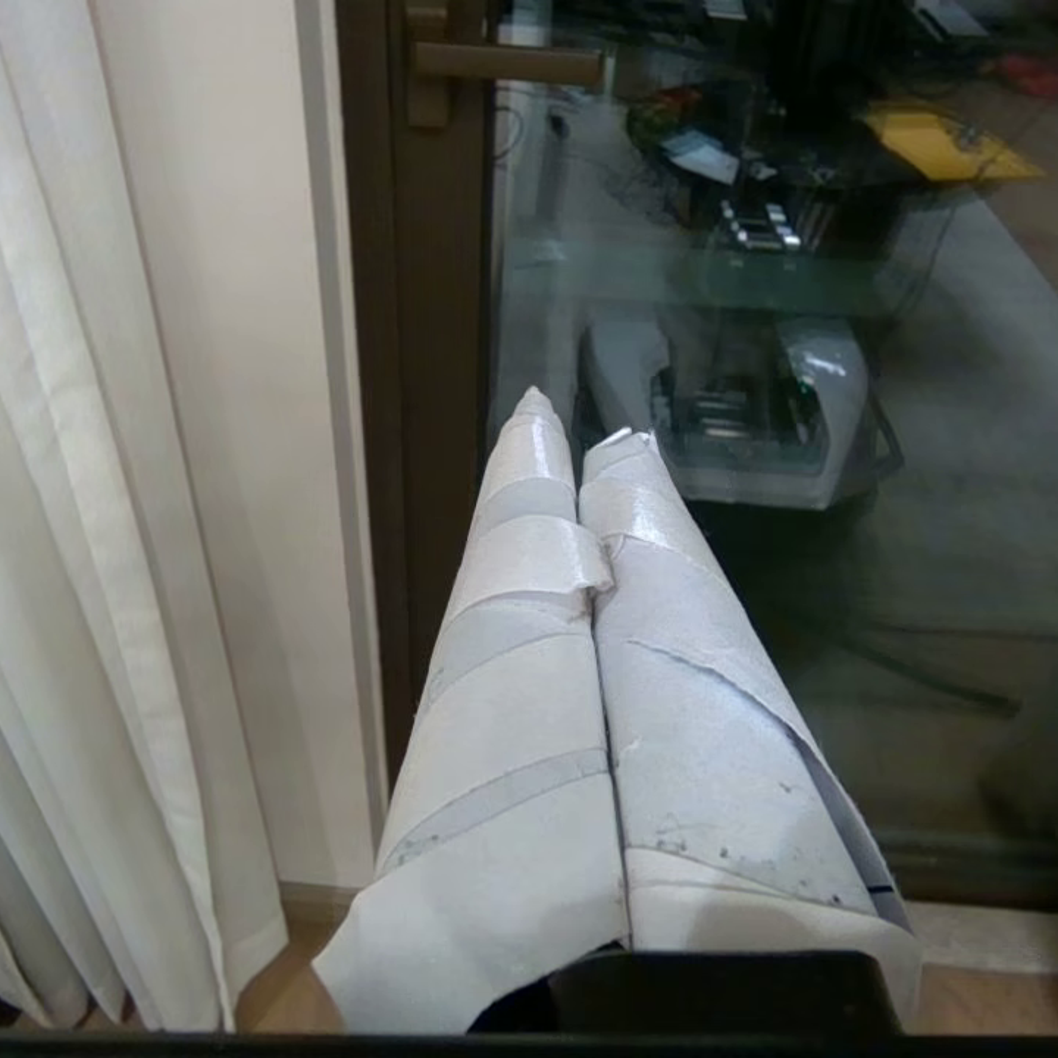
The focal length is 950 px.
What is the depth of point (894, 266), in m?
0.715
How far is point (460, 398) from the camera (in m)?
0.787
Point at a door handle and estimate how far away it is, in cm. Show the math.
Pixel: (441, 60)
Endpoints: (409, 64), (603, 64)
Size in pixels = 603 - 409 = 194 px
Real size ≈ 11.8 cm
Distance = focal length · real size / size in pixels = 950 · 11.8 / 194 = 57.8 cm
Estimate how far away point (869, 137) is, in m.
0.651
